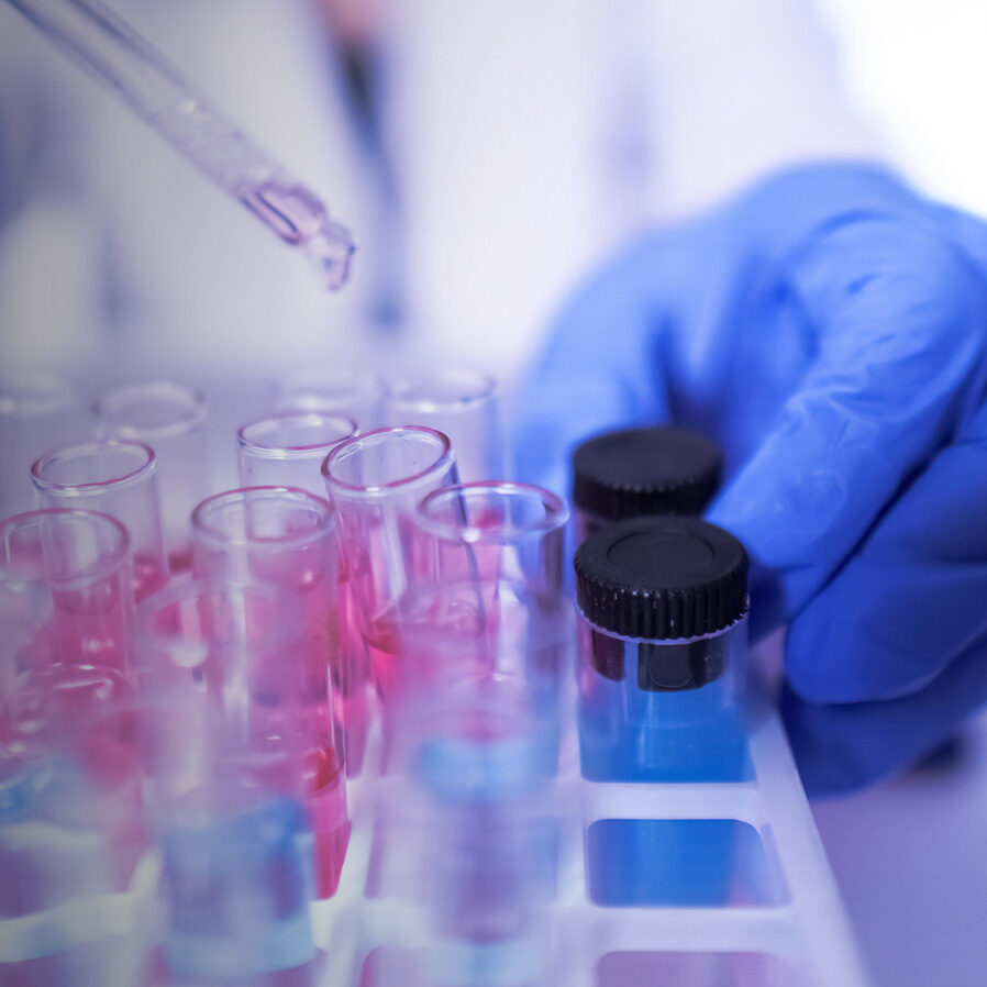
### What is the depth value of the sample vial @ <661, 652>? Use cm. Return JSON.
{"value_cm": 17.0}

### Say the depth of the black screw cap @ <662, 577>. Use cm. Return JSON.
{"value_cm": 17.1}

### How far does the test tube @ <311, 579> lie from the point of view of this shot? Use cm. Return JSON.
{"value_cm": 16.1}

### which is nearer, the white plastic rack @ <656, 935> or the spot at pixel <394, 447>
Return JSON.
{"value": "white plastic rack @ <656, 935>"}

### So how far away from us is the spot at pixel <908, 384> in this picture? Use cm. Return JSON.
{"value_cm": 20.3}

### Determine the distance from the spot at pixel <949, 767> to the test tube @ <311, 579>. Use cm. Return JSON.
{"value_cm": 7.7}

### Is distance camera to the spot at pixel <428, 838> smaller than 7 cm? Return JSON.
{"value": false}

